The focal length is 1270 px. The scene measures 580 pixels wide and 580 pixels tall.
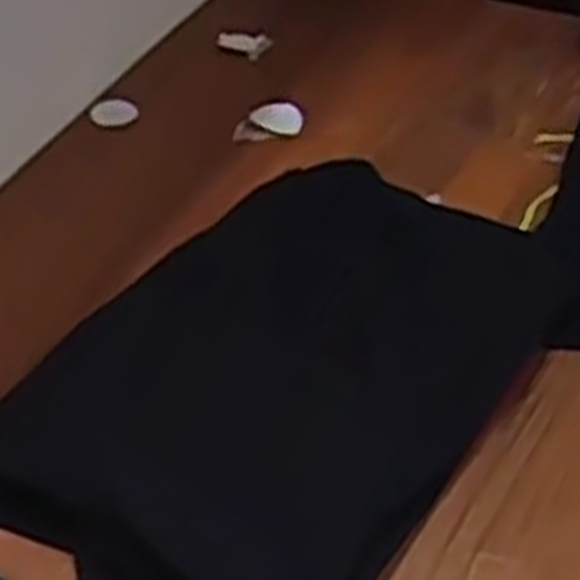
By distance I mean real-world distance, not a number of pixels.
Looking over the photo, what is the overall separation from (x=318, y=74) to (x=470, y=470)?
682mm

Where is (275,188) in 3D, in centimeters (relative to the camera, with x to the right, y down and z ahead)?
(-1.5, -10.9, 140.9)

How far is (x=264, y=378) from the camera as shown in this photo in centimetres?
156.4

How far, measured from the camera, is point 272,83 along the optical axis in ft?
5.361

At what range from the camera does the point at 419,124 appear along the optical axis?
159.4cm

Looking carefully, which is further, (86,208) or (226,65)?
(226,65)

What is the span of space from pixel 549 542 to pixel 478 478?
9.0 centimetres

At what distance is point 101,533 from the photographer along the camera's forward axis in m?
1.008

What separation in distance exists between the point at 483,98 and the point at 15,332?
663mm

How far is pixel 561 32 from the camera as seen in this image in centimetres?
172.5

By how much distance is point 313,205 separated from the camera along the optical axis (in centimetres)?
142.5

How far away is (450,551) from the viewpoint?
39.72 inches

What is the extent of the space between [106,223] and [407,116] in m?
0.409

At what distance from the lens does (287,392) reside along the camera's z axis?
1573 mm

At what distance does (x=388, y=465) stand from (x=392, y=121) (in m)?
0.432

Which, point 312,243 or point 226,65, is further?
point 226,65

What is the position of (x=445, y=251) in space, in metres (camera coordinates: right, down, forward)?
(0.181, -0.044, 1.474)

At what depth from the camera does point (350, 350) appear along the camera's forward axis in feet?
5.104

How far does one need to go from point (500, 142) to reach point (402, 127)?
0.410 feet

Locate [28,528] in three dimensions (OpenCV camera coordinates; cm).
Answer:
(-21.5, 19.6, 103.7)
